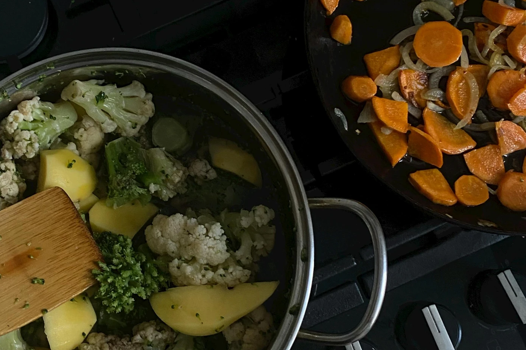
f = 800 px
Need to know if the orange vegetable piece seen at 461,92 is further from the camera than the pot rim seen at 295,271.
yes
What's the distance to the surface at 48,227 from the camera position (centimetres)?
about 49.1cm
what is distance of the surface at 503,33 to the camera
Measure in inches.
about 22.1in
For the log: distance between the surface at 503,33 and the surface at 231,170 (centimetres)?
about 21.8cm
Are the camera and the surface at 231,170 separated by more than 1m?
no
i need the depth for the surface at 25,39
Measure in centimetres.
about 51.3cm
